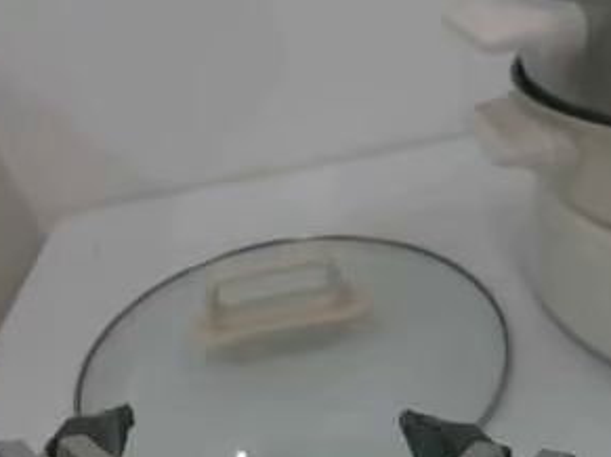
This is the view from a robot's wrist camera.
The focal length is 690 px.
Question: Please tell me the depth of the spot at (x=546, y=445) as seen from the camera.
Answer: About 35.5 centimetres.

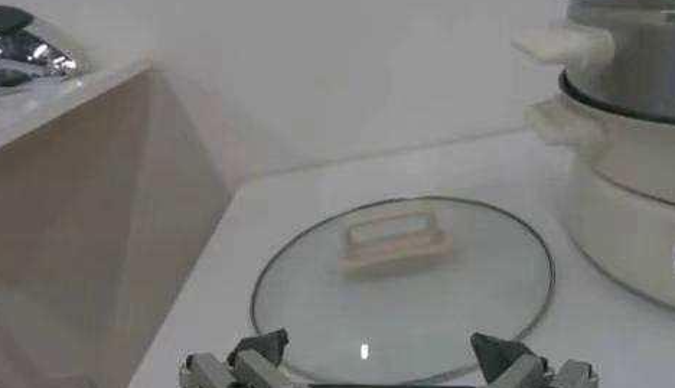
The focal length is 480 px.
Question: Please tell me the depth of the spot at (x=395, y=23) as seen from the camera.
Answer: About 64.4 centimetres.

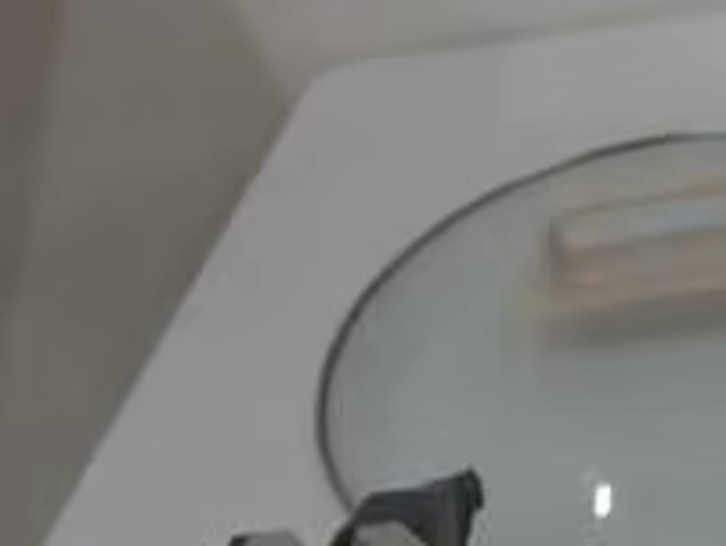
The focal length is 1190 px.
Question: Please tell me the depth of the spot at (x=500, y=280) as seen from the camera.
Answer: About 51.3 centimetres.

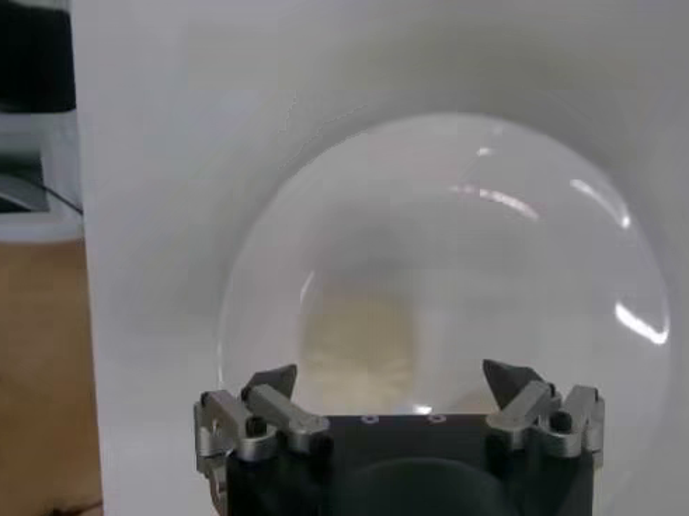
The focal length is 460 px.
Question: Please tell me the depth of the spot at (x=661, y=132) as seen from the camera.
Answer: About 32.7 centimetres.

